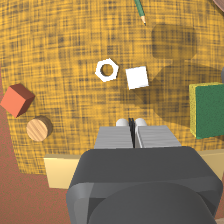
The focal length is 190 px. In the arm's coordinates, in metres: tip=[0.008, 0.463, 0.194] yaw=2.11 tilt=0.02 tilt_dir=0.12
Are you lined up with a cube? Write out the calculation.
Cube: at (136, 77)
Where the gripper would land: (125, 98)
Error right in the picture ≈ 0.016 m
Error up in the picture ≈ 0.037 m
Picture right, in the arm's axes = (cos(yaw), sin(yaw)) = (cos(2.11), sin(2.11)) = (-0.513, 0.858)
Picture up, in the arm's axes = (-sin(yaw), cos(yaw)) = (-0.858, -0.513)
Move = error right × picture right + error up × picture up = 0.016 × (-0.513, 0.858) + 0.037 × (-0.858, -0.513) = (-0.040, -0.005) m
New position = tip + move = (0.008, 0.463) + (-0.040, -0.005) = (-0.032, 0.458) m
Distance to move = √((-0.040)² + (-0.005)²) = 0.040 m
Lined up (within 0.02 m)? 0.040 ≥ 0.02, so no
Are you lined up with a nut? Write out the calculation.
Nut: at (99, 70)
Where the gripper would land: (125, 98)
Error right in the picture ≈ -0.039 m
Error up in the picture ≈ 0.048 m
Picture right, in the arm's axes = (cos(yaw), sin(yaw)) = (cos(2.11), sin(2.11)) = (-0.513, 0.858)
Picture up, in the arm's axes = (-sin(yaw), cos(yaw)) = (-0.858, -0.513)
Move = error right × picture right + error up × picture up = -0.039 × (-0.513, 0.858) + 0.048 × (-0.858, -0.513) = (-0.021, -0.058) m
New position = tip + move = (0.008, 0.463) + (-0.021, -0.058) = (-0.013, 0.405) m
Distance to move = √((-0.021)² + (-0.058)²) = 0.062 m
Lined up (within 0.02 m)? 0.062 ≥ 0.02, so no
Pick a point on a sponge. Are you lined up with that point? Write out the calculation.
Sponge: at (208, 109)
Where the gripper would land: (125, 98)
Error right in the picture ≈ 0.131 m
Error up in the picture ≈ -0.011 m
Picture right, in the arm's axes = (cos(yaw), sin(yaw)) = (cos(2.11), sin(2.11)) = (-0.513, 0.858)
Picture up, in the arm's axes = (-sin(yaw), cos(yaw)) = (-0.858, -0.513)
Move = error right × picture right + error up × picture up = 0.131 × (-0.513, 0.858) + (-0.011) × (-0.858, -0.513) = (-0.058, 0.118) m
New position = tip + move = (0.008, 0.463) + (-0.058, 0.118) = (-0.050, 0.581) m
Distance to move = √((-0.058)² + 0.118²) = 0.131 m
Lined up (within 0.02 m)? 0.131 ≥ 0.02, so no
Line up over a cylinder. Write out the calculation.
Cylinder: at (39, 128)
Where the gripper would land: (125, 98)
Error right in the picture ≈ -0.145 m
Error up in the picture ≈ -0.043 m
Picture right, in the arm's axes = (cos(yaw), sin(yaw)) = (cos(2.11), sin(2.11)) = (-0.513, 0.858)
Picture up, in the arm's axes = (-sin(yaw), cos(yaw)) = (-0.858, -0.513)
Move = error right × picture right + error up × picture up = -0.145 × (-0.513, 0.858) + (-0.043) × (-0.858, -0.513) = (0.111, -0.102) m
New position = tip + move = (0.008, 0.463) + (0.111, -0.102) = (0.119, 0.361) m
Distance to move = √(0.111² + (-0.102)²) = 0.151 m
Lined up before the move (within 0.02 m)? 0.151 ≥ 0.02, so no
